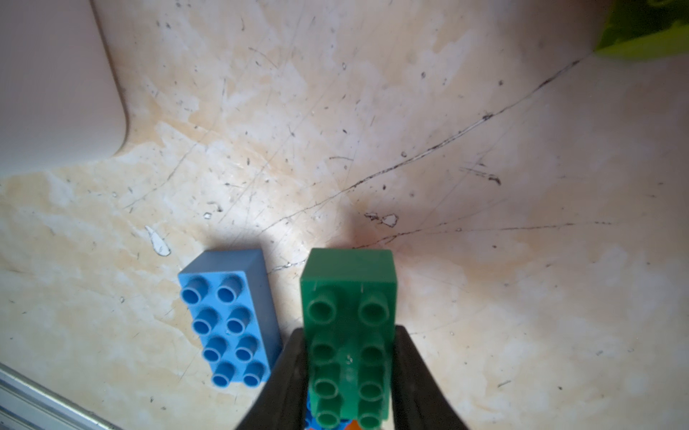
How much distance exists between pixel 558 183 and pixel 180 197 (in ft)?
0.568

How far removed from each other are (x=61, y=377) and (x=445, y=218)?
0.870ft

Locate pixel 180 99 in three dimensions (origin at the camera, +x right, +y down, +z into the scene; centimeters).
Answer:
(-7.0, -4.5, 10.3)

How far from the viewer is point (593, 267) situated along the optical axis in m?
0.116

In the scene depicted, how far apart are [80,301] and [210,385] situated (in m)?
0.089

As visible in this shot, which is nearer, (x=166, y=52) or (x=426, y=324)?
(x=166, y=52)

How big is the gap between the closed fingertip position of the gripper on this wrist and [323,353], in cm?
1.4

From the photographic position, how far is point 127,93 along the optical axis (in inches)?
4.05

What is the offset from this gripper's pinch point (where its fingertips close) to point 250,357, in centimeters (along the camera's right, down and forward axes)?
(-4.6, 1.5, 2.1)

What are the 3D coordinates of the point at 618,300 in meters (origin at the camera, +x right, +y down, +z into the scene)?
(0.137, 0.042, 0.121)

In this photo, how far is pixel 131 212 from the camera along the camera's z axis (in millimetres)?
121

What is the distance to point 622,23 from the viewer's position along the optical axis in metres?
0.083

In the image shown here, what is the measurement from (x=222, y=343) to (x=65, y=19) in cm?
13.2

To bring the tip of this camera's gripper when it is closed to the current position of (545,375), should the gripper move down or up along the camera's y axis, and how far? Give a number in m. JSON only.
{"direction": "down", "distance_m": 0.037}

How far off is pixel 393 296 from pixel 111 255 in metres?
0.151

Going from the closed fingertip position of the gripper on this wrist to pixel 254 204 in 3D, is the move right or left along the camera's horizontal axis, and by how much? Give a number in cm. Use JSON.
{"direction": "left", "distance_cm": 4.5}

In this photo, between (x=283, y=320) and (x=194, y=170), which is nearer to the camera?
(x=194, y=170)

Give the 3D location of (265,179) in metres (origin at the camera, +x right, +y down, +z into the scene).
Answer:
(-0.037, -0.014, 0.112)

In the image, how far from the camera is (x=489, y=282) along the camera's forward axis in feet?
0.401

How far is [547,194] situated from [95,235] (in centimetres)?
22.2

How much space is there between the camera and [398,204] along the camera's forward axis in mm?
112

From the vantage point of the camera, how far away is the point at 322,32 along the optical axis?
0.092 metres

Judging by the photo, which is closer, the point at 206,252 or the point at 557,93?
the point at 557,93

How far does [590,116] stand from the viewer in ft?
0.315

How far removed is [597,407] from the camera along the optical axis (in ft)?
0.473
